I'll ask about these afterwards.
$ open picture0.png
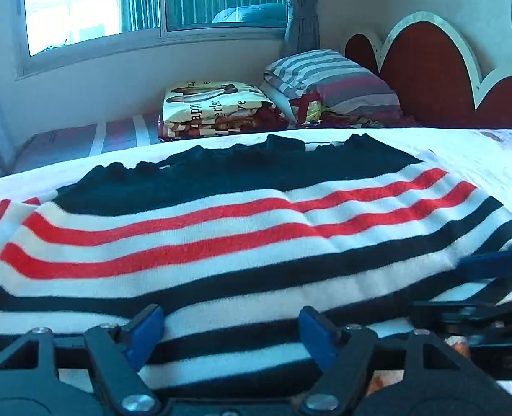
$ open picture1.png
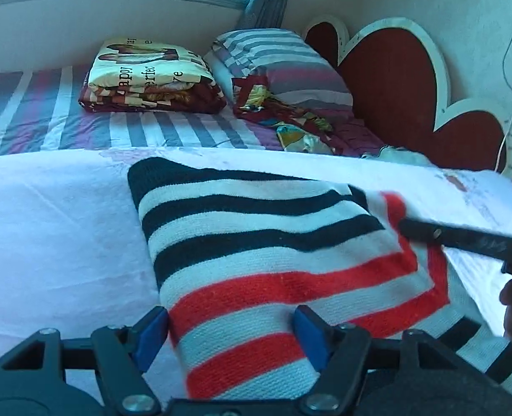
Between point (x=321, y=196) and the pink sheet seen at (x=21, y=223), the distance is 0.22 metres.
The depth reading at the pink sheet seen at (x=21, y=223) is 0.18 metres.
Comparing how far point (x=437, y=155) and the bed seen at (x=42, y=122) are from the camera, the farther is point (x=437, y=155).
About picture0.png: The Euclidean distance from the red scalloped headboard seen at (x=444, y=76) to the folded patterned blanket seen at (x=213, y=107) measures 1.07 metres.
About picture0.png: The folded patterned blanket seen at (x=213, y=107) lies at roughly 1.13 metres from the camera.
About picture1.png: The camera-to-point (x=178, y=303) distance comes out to 0.13 metres.
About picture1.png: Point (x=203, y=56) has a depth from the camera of 1.46 metres.
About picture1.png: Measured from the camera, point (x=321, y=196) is 0.23 metres away.
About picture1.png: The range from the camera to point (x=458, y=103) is 1.01 metres.
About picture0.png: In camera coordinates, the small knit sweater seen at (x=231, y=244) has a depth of 0.20 metres.
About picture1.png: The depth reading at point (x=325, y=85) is 1.19 metres.
